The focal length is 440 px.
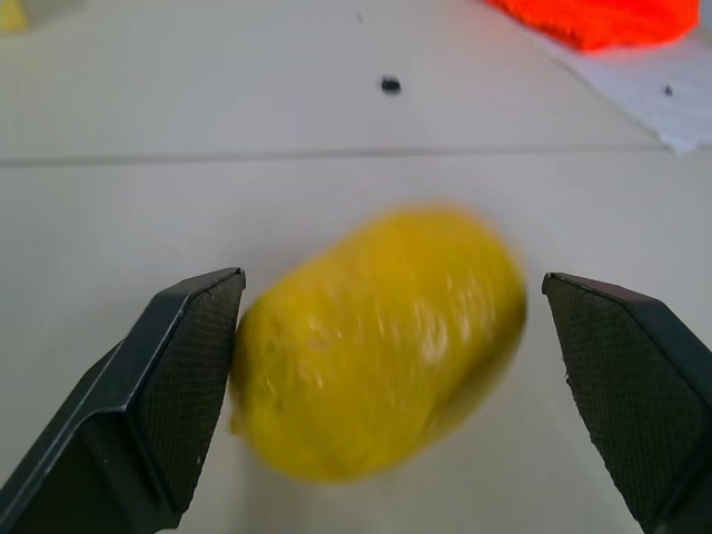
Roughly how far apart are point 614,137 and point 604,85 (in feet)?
0.21

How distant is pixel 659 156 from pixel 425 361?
0.734 ft

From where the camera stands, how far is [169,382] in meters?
0.06

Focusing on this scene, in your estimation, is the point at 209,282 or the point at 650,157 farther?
the point at 650,157

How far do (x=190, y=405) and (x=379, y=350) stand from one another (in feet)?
0.11

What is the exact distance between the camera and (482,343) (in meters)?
0.09

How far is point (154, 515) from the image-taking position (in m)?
0.06

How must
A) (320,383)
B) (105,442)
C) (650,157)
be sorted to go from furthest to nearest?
(650,157) → (320,383) → (105,442)

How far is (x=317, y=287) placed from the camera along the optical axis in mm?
84

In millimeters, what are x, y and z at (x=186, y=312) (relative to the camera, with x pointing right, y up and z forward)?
(-26, -7, 70)

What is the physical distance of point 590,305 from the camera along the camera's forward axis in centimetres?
8.1

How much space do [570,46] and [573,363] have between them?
306 mm

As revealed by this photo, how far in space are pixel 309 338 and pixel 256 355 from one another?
0.034 ft

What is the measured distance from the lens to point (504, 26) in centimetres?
31.8

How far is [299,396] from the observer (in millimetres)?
77

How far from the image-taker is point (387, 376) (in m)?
0.08

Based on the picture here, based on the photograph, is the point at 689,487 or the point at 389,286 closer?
the point at 689,487

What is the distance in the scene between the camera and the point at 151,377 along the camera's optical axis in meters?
0.06

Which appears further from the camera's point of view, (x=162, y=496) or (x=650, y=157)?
(x=650, y=157)

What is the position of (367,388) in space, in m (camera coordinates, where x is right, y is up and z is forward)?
(0.003, -0.022, 0.078)

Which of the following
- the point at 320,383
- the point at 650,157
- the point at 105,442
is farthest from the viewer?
the point at 650,157

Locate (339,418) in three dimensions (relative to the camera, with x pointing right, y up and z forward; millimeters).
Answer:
(-2, -27, 76)
